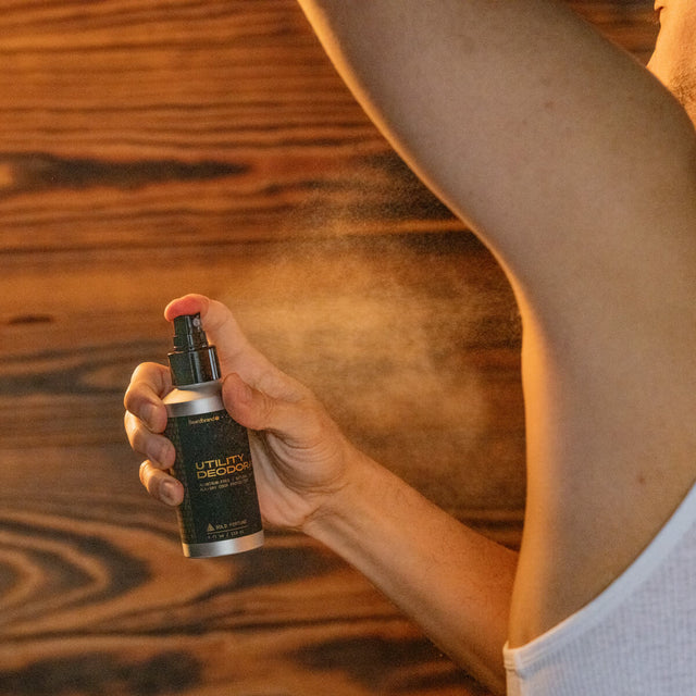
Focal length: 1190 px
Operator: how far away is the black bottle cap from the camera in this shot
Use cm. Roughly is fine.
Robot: 71 cm
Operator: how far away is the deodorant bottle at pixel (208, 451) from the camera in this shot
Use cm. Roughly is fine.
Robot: 69 cm
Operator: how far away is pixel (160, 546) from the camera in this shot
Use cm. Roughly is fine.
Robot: 92 cm
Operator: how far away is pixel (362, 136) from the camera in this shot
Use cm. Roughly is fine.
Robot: 92 cm
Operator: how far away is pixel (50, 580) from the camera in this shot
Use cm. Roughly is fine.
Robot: 92 cm
